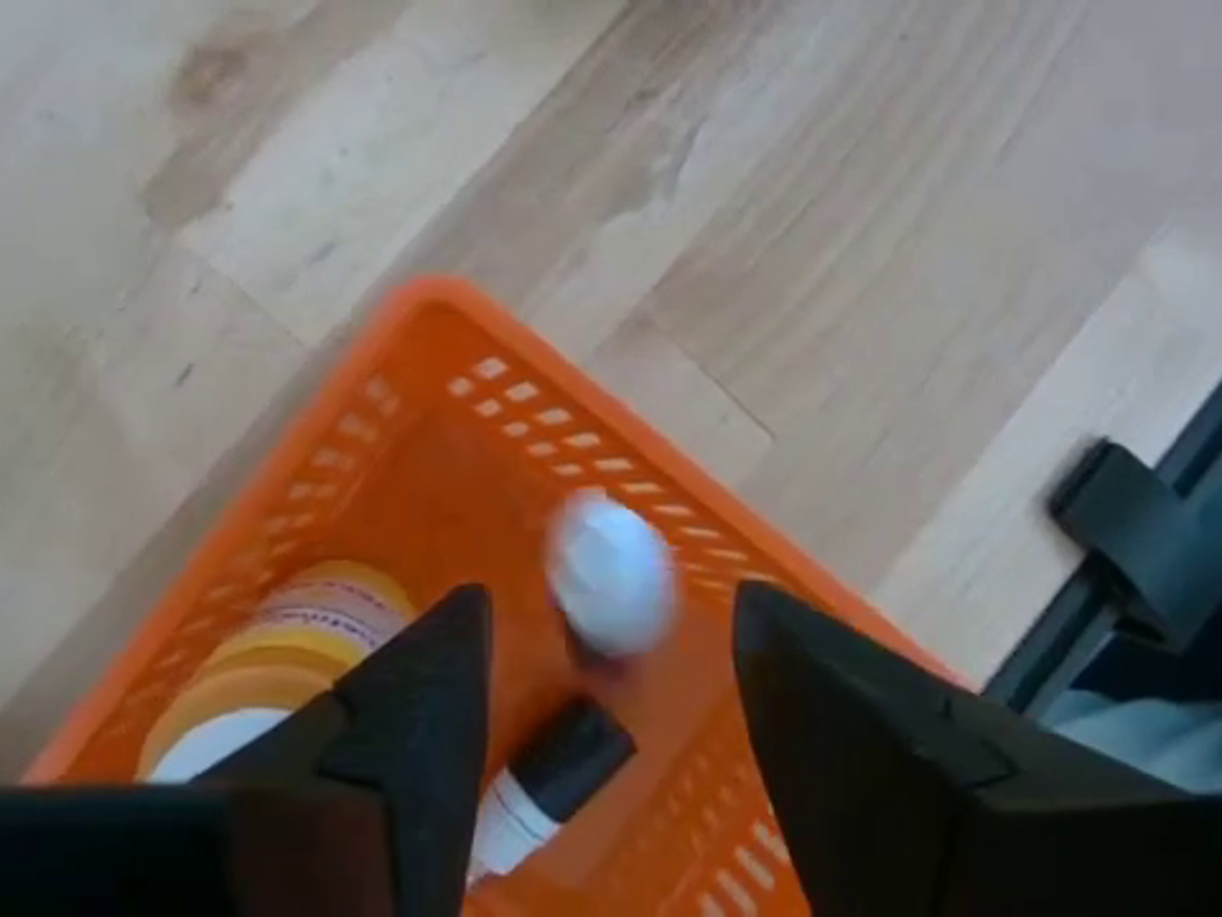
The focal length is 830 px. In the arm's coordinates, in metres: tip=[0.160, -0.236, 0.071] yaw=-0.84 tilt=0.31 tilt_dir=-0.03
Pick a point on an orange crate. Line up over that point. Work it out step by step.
Orange crate: at (449, 419)
Where the gripper would land: (505, 510)
Gap right in the image ≈ -0.011 m
Gap up in the image ≈ 0.021 m
Image right, in the arm's axes = (cos(yaw), sin(yaw)) = (cos(-0.84), sin(-0.84)) = (0.667, -0.745)
Image up, in the arm's axes = (-sin(yaw), cos(yaw)) = (0.745, 0.667)
Move = gap right × image right + gap up × image up = -0.011 × (0.667, -0.745) + 0.021 × (0.745, 0.667) = (0.008, 0.022) m
Goal = tip + move = (0.160, -0.236) + (0.008, 0.022) = (0.168, -0.214) m
Distance to move = √(0.008² + 0.022²) = 0.023 m
Already lined up (within 0.02 m)? 0.023 ≥ 0.02, so no
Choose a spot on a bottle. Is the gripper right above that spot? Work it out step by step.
Bottle: at (546, 783)
Where the gripper would land: (505, 510)
Gap right in the image ≈ 0.004 m
Gap up in the image ≈ -0.054 m
Image right, in the arm's axes = (cos(yaw), sin(yaw)) = (cos(-0.84), sin(-0.84)) = (0.667, -0.745)
Image up, in the arm's axes = (-sin(yaw), cos(yaw)) = (0.745, 0.667)
Move = gap right × image right + gap up × image up = 0.004 × (0.667, -0.745) + (-0.054) × (0.745, 0.667) = (-0.038, -0.039) m
Goal = tip + move = (0.160, -0.236) + (-0.038, -0.039) = (0.122, -0.275) m
Distance to move = √((-0.038)² + (-0.039)²) = 0.054 m
Lined up (within 0.02 m)? 0.054 ≥ 0.02, so no
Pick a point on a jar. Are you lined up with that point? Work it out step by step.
Jar: at (301, 635)
Where the gripper would land: (505, 510)
Gap right in the image ≈ -0.041 m
Gap up in the image ≈ -0.010 m
Image right, in the arm's axes = (cos(yaw), sin(yaw)) = (cos(-0.84), sin(-0.84)) = (0.667, -0.745)
Image up, in the arm's axes = (-sin(yaw), cos(yaw)) = (0.745, 0.667)
Move = gap right × image right + gap up × image up = -0.041 × (0.667, -0.745) + (-0.010) × (0.745, 0.667) = (-0.035, 0.024) m
Goal = tip + move = (0.160, -0.236) + (-0.035, 0.024) = (0.125, -0.212) m
Distance to move = √((-0.035)² + 0.024²) = 0.042 m
Lined up (within 0.02 m)? 0.042 ≥ 0.02, so no
